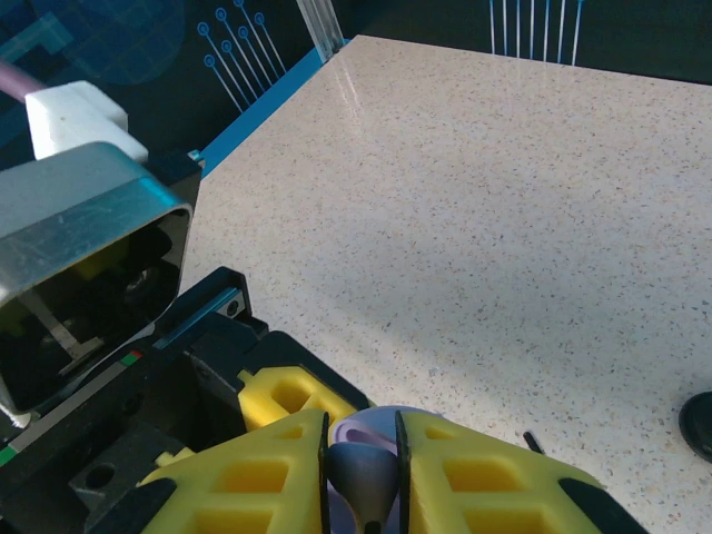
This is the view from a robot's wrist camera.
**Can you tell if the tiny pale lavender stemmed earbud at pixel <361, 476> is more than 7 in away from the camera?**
No.

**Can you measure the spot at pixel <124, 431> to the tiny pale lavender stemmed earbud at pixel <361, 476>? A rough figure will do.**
Approximately 3 in.

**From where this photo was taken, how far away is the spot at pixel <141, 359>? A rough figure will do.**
Approximately 5 in.

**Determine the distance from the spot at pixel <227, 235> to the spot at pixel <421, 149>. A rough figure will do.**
Approximately 11 in.

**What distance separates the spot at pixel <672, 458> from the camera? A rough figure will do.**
Approximately 11 in.

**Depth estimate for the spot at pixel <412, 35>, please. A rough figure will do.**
Approximately 26 in.

